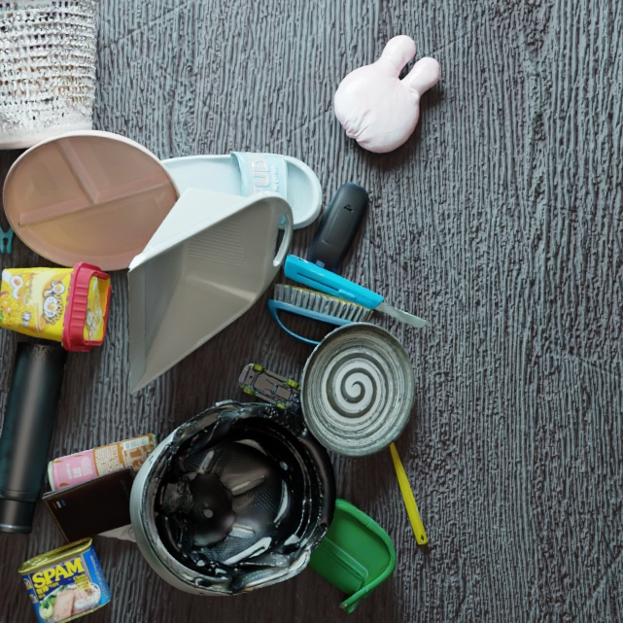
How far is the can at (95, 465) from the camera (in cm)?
118.7
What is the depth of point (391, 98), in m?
1.203
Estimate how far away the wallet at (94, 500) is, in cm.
116.9
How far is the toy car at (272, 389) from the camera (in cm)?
121.0
